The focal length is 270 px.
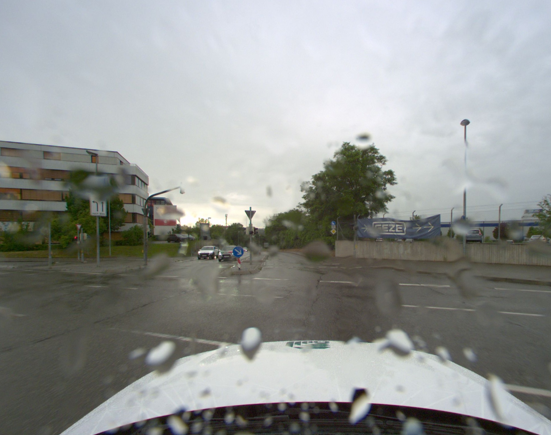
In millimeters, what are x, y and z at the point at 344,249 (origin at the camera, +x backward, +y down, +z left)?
(-22701, 2743, -6084)

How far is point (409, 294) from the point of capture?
273 inches

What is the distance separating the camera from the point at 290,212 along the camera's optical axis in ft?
262

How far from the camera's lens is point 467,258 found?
14057 millimetres

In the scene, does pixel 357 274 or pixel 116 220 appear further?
pixel 116 220

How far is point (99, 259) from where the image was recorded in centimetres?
3445

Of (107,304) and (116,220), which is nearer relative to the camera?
(107,304)

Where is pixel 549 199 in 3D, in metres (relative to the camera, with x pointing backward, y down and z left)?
(-53.86, -4.07, -61.42)

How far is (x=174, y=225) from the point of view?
81.2 m

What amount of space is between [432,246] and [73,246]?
41.1 meters

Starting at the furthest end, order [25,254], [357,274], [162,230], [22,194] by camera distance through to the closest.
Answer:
1. [162,230]
2. [22,194]
3. [25,254]
4. [357,274]

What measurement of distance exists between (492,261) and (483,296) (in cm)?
905

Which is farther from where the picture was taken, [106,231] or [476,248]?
[106,231]

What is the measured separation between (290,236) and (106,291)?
2212 inches

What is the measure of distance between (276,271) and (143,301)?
7364mm

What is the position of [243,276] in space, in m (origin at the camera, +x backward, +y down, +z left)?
(-12.33, 2.67, 1.42)

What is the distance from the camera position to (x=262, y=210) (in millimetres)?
14735

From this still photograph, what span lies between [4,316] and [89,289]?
3908 mm

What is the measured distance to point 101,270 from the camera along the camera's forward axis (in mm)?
17532

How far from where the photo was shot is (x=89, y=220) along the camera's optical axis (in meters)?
36.7

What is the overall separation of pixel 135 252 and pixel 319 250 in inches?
1007

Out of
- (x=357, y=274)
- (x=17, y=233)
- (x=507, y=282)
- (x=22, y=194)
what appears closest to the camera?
(x=507, y=282)

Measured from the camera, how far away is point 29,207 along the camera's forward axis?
44964mm
